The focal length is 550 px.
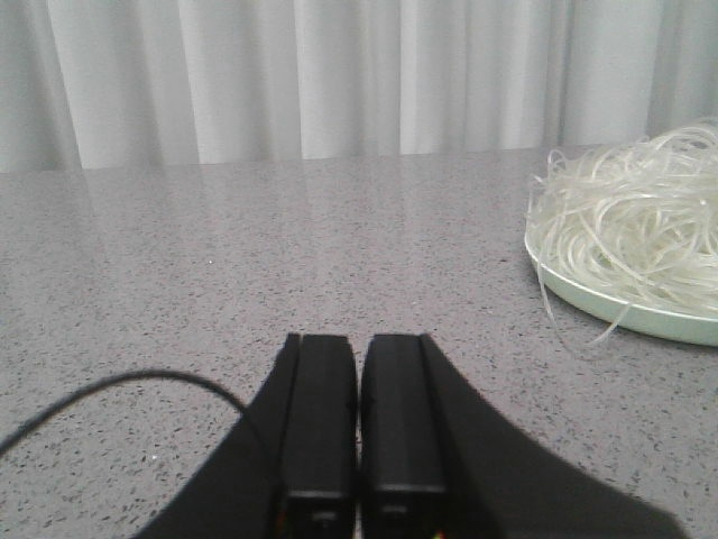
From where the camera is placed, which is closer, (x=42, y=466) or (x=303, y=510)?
(x=303, y=510)

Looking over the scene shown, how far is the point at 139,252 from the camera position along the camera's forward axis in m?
0.456

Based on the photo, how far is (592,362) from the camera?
27.1 cm

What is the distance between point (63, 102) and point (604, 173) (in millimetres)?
690

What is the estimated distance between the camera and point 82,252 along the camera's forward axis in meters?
0.465

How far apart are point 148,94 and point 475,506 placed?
0.750 metres

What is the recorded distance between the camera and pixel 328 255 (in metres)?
0.421

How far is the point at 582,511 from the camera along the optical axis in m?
0.061

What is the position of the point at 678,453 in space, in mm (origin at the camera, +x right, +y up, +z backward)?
(122, -80, -213)

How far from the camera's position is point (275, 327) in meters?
0.324

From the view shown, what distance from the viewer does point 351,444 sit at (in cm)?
8.3

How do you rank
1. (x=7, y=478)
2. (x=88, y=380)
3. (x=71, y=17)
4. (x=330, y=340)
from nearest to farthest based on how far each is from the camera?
(x=330, y=340), (x=7, y=478), (x=88, y=380), (x=71, y=17)

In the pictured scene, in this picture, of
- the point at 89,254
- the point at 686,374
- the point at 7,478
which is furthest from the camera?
the point at 89,254

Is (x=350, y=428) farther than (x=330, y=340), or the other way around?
(x=330, y=340)

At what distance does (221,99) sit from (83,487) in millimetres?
570

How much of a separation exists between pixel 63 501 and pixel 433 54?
61.4 centimetres

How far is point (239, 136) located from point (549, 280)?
0.514m

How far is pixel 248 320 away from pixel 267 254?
0.347 feet

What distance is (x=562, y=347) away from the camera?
0.284 m

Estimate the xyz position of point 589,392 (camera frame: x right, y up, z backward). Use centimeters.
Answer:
(10.4, -6.7, -25.0)

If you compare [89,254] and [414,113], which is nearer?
[89,254]

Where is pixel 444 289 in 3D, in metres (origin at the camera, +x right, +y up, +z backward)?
(0.055, -0.029, -0.356)

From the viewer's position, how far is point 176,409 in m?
0.258
